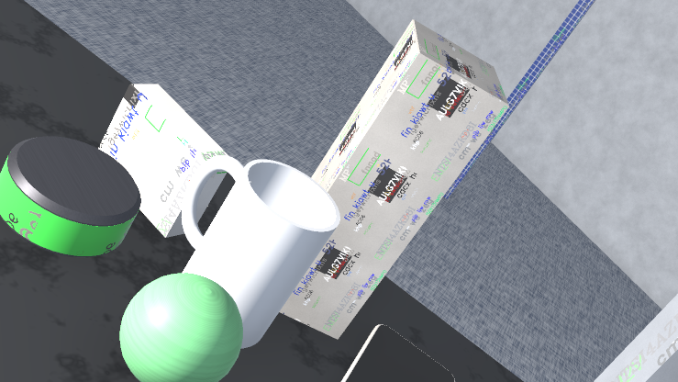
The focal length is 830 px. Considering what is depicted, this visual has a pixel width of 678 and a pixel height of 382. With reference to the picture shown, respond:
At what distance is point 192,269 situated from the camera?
1.707ft

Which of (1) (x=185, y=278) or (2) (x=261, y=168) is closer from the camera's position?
(1) (x=185, y=278)

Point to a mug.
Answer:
(259, 235)

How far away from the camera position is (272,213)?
0.477 m

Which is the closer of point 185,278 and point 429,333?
point 185,278

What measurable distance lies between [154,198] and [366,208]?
0.500 ft

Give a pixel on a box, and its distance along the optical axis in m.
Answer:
(161,153), 0.574 m

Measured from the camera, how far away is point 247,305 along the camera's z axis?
508 millimetres

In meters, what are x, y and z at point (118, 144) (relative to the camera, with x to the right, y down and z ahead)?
(-0.157, -0.033, 0.596)

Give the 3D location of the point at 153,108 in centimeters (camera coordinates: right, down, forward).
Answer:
(-12.7, -5.6, 57.4)

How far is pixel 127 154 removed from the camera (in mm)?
592

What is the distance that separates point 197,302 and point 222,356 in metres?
0.032

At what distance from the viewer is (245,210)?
48.6cm

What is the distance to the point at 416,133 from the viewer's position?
0.514m

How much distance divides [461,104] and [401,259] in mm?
1853

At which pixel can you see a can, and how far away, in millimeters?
[66, 196], 502 millimeters

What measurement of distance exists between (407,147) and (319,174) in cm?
8.7

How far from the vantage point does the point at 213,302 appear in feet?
1.457

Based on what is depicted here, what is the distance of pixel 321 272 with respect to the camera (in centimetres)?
56.5

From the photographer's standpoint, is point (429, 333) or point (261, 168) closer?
point (261, 168)
